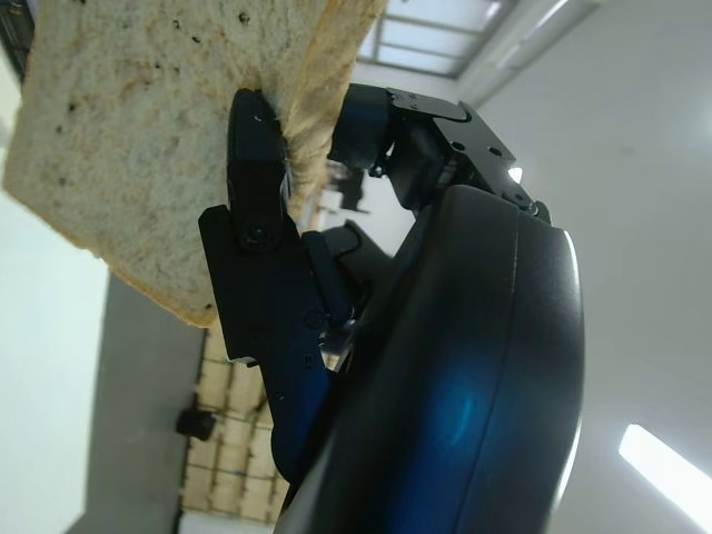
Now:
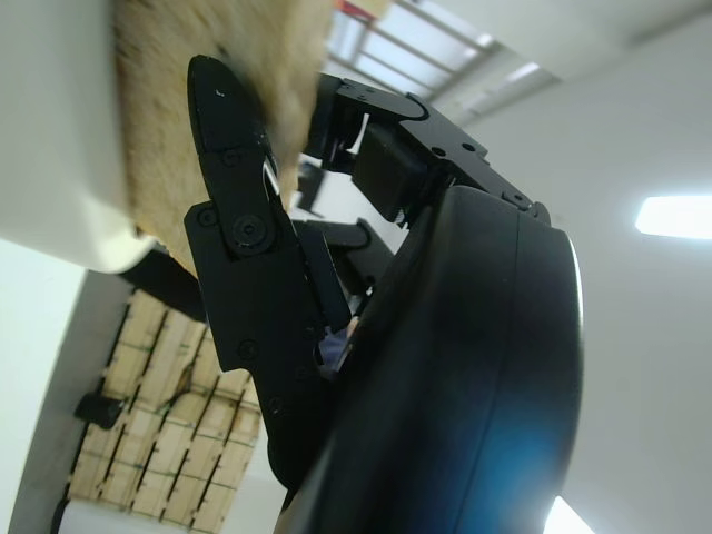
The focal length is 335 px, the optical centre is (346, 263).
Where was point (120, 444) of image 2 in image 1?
[220, 453]
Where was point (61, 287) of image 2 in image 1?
[91, 263]
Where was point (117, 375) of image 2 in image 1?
[207, 389]
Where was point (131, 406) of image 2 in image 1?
[224, 417]
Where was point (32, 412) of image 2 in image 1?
[87, 378]
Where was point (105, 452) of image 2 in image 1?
[208, 462]
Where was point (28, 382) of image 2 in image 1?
[75, 347]
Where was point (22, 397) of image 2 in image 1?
[72, 361]
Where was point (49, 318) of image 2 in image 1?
[84, 290]
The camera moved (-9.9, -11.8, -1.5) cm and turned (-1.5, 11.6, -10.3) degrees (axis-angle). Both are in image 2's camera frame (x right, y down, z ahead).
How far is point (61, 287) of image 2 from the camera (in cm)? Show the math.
Match in image 1: (91, 263)
Lens distortion: small
Corrected for the turn = (91, 263) rotated by (1.5, -11.6, 10.3) degrees = (-32, 191)
Shift in y = 191 − 287 = -96 px
Pixels from centre = 191 − 263 = -72 px
Depth = (focal length × move down − pixels from centre × move ahead) ÷ shift = (335 × (-11.8) − (-72) × (-1.5)) ÷ (-96) = (-3953 − 108) ÷ (-96) = -4061 ÷ (-96) = 42.3 cm
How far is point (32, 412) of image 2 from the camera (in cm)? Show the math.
Match in image 1: (87, 378)
Lens distortion: too large to triangulate
Depth by eye ≈ 44.3 cm
